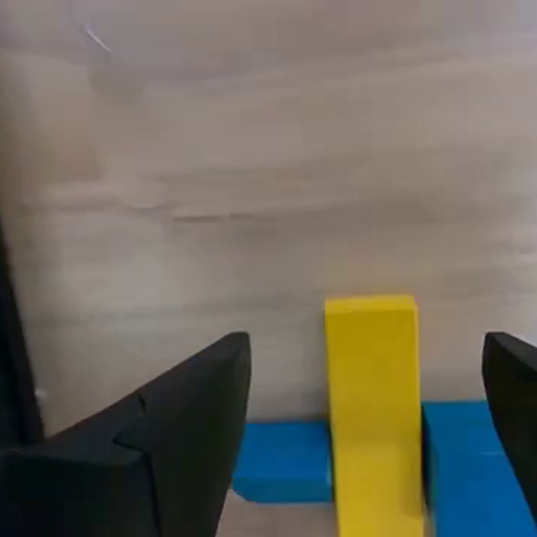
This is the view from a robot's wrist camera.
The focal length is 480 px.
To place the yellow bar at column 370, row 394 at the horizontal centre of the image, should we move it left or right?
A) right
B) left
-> B
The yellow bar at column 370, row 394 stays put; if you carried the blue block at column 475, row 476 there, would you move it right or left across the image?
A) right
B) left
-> B
